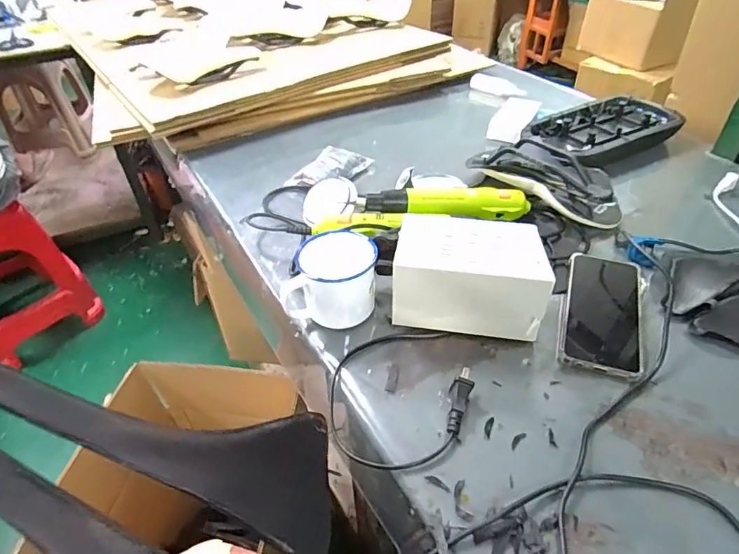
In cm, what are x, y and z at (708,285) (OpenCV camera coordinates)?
(39.8, 1.0, 55.1)

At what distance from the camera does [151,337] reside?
5.354ft

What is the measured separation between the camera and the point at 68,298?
5.217ft

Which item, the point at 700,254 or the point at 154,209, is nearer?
the point at 700,254

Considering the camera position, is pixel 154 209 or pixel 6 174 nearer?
pixel 6 174

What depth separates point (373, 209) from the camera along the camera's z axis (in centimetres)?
63.7

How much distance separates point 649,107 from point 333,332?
0.763m

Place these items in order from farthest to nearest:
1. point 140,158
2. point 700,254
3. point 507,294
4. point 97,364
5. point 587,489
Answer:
point 140,158 → point 97,364 → point 700,254 → point 507,294 → point 587,489

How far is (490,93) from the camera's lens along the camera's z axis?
1.037m

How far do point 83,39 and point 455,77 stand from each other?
90.5cm

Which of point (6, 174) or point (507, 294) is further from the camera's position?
point (6, 174)

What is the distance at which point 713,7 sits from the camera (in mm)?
775

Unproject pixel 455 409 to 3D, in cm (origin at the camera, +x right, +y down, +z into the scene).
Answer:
(8.0, 12.4, 43.7)

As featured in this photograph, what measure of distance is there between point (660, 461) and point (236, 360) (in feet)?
3.734

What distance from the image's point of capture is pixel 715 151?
0.811 meters

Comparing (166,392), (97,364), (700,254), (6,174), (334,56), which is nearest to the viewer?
(700,254)

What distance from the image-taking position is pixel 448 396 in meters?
0.460

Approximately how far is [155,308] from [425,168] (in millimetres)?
1296

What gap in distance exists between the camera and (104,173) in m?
2.180

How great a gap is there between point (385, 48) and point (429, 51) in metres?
0.124

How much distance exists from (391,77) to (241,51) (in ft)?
1.071

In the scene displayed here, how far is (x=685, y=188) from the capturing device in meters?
0.802

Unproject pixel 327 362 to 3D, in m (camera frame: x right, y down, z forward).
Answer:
(-0.046, 0.095, 0.517)
